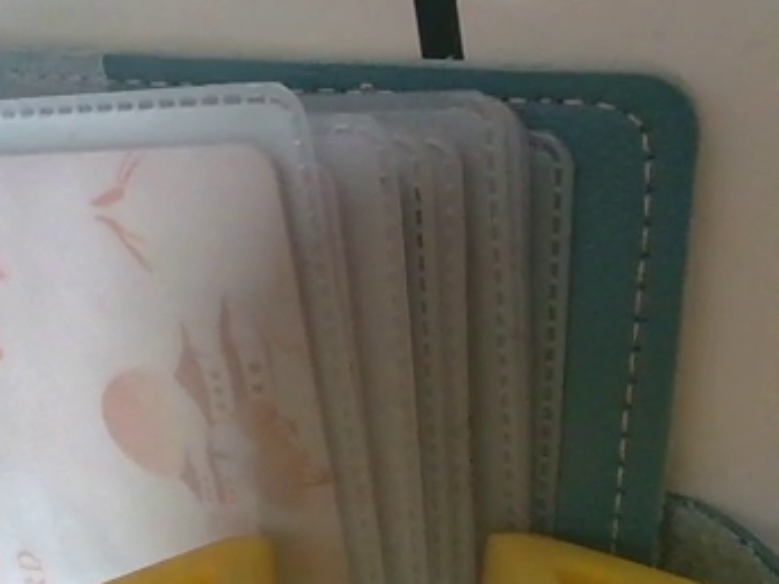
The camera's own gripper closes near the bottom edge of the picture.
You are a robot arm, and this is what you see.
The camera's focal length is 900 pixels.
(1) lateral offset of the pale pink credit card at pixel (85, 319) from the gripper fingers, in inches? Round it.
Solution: 1 left
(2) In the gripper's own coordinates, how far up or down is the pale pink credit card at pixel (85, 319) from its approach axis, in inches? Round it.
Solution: 1 up
